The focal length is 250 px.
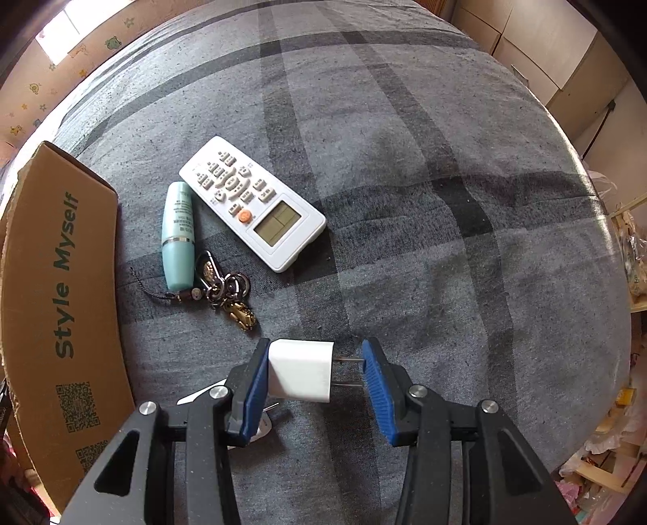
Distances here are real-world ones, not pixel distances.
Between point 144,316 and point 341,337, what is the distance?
0.493 ft

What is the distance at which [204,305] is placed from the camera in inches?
6.39

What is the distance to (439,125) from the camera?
17.1cm

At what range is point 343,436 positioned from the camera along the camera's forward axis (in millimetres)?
134

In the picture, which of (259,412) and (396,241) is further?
(396,241)

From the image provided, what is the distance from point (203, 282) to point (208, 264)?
0.045ft

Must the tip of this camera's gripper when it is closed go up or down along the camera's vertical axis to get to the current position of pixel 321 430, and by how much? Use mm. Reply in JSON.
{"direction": "down", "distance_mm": 58}

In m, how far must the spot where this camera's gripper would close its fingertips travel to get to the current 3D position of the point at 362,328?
0.03

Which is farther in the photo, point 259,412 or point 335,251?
point 335,251

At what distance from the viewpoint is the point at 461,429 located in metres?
0.06

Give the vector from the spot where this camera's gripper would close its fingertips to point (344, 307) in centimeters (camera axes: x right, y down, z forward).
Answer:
(1.4, -2.0, 2.0)

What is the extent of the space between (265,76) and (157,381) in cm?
31.6

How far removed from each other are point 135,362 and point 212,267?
105 millimetres

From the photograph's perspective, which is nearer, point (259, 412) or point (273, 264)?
point (259, 412)

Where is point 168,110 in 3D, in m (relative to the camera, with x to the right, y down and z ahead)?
(-0.186, -0.208, 0.211)

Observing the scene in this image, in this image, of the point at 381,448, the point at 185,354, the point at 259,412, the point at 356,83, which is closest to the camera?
the point at 259,412

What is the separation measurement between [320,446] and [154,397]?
0.426 feet

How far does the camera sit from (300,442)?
0.445 ft

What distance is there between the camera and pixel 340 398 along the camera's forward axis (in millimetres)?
141

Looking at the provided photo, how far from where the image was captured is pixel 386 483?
0.12 metres

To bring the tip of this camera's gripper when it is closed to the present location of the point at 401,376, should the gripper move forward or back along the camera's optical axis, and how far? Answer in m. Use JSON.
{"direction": "back", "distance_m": 0.037}

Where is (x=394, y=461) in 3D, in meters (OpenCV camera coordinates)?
(0.049, 0.118, 0.125)

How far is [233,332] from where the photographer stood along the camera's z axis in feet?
0.52

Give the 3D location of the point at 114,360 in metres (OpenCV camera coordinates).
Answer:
(-0.161, 0.063, 0.140)

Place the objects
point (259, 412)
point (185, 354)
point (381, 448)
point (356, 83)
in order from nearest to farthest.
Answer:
point (259, 412), point (381, 448), point (185, 354), point (356, 83)

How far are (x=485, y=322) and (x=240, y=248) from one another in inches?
6.89

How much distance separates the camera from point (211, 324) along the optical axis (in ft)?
0.52
